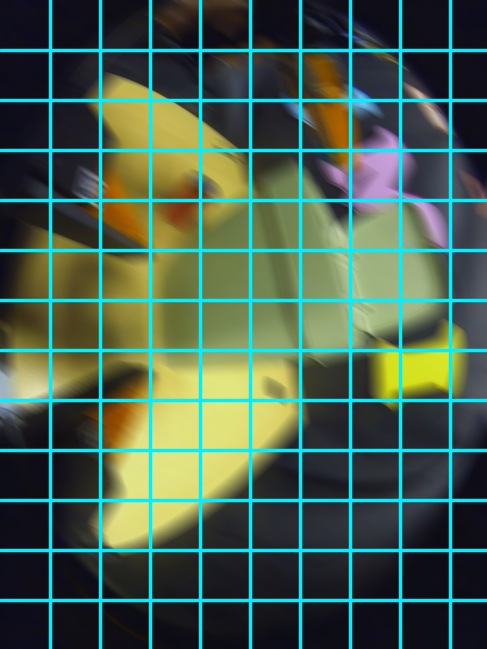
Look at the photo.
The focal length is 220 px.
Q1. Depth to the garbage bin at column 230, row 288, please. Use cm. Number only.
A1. 20.1

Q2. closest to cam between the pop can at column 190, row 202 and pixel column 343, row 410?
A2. pop can at column 190, row 202

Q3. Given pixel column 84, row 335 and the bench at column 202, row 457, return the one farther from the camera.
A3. bench at column 202, row 457

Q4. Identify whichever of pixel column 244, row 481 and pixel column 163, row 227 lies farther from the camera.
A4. pixel column 244, row 481

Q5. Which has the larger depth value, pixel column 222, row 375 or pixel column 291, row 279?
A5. pixel column 222, row 375

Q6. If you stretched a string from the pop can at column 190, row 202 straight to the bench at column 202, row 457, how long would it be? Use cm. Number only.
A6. 43.4

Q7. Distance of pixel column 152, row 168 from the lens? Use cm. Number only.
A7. 33.9

